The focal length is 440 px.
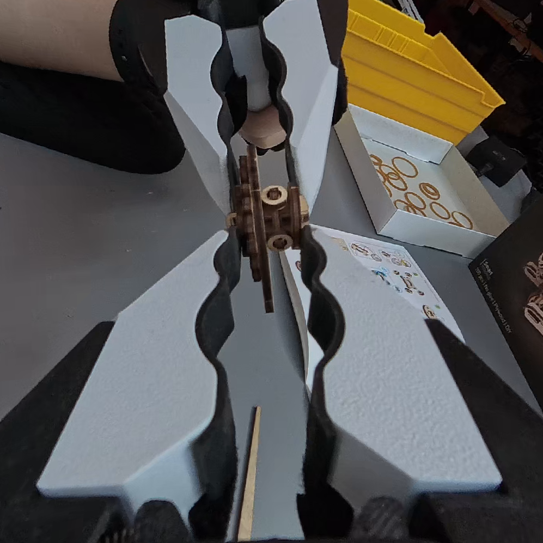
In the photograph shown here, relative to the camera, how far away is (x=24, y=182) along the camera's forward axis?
0.280 meters

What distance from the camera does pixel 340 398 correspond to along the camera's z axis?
7.7 centimetres

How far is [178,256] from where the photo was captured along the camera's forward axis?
29.5 cm

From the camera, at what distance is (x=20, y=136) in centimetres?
30.2

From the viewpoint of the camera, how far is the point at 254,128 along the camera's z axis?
25.4cm

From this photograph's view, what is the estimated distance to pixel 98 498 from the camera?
0.205ft

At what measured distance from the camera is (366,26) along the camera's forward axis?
0.636 meters

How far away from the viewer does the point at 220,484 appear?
0.209 meters

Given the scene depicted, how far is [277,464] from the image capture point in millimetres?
229
